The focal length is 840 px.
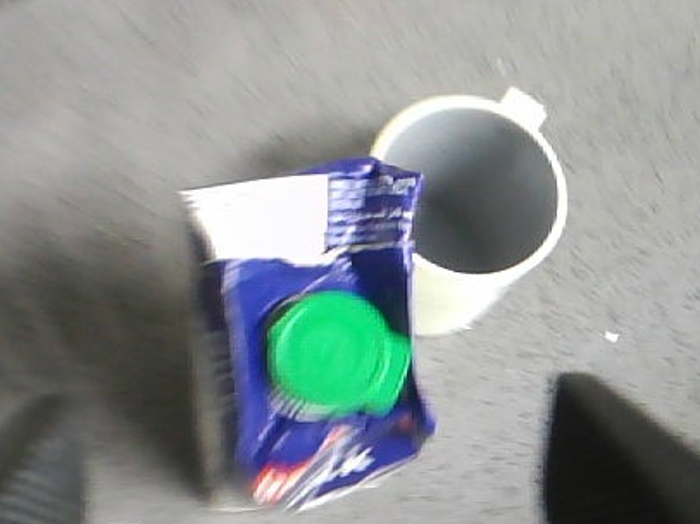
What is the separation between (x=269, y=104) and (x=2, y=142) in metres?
0.144

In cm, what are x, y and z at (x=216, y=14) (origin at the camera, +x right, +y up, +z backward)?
(-7.8, 14.5, -48.8)

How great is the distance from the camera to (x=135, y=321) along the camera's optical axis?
42.0cm

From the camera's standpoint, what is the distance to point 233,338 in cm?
23.0

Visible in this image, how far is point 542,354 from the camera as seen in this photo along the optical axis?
0.431m

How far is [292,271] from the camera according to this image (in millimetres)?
238

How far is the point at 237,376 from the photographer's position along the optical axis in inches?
9.17

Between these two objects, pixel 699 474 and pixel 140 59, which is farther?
pixel 140 59

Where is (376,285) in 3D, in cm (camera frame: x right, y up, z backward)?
(0.8, -0.7, -24.1)

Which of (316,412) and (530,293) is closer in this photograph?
(316,412)

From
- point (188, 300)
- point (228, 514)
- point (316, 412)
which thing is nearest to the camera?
point (316, 412)

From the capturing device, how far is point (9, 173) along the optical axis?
439 millimetres

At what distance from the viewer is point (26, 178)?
17.29 inches

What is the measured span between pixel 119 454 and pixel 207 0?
261 millimetres

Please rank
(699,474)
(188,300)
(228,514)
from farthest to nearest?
(188,300) → (228,514) → (699,474)

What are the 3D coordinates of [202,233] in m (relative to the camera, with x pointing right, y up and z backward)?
(-0.041, 0.008, -0.233)

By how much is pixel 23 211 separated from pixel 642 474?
15.75 inches

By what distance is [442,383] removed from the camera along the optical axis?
0.426 meters

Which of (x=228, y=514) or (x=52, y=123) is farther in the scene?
(x=52, y=123)

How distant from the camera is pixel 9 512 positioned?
90mm

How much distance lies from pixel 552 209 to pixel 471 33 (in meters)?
0.189

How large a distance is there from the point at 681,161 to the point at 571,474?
41.1 centimetres

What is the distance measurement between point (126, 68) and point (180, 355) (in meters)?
0.169
